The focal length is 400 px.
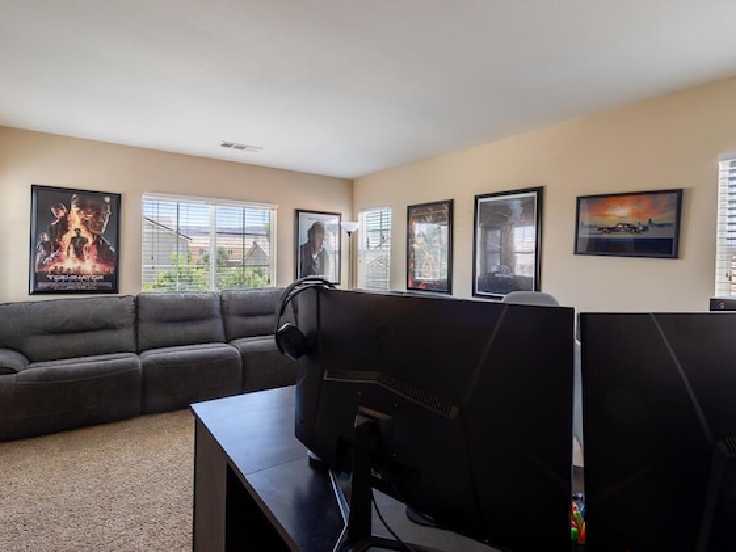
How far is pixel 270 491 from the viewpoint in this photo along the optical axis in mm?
955

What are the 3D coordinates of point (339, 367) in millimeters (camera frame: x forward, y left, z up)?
(881, 64, -203)

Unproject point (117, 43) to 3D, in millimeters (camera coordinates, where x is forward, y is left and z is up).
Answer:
(2147, 1366, 1265)

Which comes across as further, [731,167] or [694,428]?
[731,167]

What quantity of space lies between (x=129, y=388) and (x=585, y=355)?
3642 mm

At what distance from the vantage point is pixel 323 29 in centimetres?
203

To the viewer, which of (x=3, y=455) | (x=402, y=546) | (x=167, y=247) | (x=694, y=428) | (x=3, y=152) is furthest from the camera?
(x=167, y=247)

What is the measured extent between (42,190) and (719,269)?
5.40 m

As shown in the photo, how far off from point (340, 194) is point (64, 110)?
10.7 ft

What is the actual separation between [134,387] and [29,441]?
2.41ft

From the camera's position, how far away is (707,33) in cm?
200

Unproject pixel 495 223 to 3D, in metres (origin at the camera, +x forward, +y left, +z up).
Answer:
(3.85, -1.22, 0.50)

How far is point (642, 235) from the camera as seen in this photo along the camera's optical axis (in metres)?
2.83

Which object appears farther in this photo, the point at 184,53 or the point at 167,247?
the point at 167,247

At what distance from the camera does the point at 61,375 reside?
302 centimetres

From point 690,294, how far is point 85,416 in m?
4.46

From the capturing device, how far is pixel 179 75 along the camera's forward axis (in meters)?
2.51

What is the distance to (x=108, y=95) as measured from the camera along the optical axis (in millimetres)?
2815

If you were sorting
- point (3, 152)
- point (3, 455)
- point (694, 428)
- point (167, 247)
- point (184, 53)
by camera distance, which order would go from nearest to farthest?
point (694, 428)
point (184, 53)
point (3, 455)
point (3, 152)
point (167, 247)

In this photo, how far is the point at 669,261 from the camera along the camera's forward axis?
272 cm

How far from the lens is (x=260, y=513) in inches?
49.7

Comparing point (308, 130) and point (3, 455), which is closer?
point (3, 455)

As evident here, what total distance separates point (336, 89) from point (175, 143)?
2.17 m
